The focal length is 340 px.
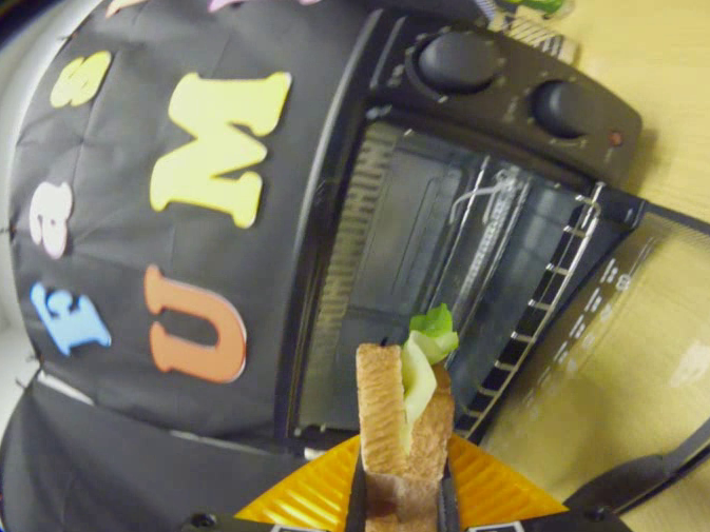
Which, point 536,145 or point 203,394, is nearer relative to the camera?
point 536,145

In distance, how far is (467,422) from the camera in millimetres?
236

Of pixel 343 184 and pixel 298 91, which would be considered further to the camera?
pixel 298 91

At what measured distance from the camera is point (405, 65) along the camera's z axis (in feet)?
0.399

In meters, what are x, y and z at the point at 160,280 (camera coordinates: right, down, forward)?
(-0.453, 0.025, 0.694)

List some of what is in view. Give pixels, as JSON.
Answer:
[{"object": "open black toaster oven", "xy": [455, 233]}]

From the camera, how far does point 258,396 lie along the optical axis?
2.464 ft

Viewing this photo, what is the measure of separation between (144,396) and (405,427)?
3.264 ft

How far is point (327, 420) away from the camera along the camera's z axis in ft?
0.776

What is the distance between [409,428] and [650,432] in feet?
0.478

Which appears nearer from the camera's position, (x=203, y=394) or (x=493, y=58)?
(x=493, y=58)

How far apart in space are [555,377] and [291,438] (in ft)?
0.678

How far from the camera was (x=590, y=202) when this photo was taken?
16.0cm

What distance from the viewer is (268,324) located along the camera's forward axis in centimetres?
69.6

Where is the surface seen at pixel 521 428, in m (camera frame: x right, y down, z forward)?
(0.134, 0.151, 0.223)

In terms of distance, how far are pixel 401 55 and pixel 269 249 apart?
22.49 inches

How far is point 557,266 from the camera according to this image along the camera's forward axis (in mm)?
182

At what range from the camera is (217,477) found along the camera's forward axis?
67.4 centimetres
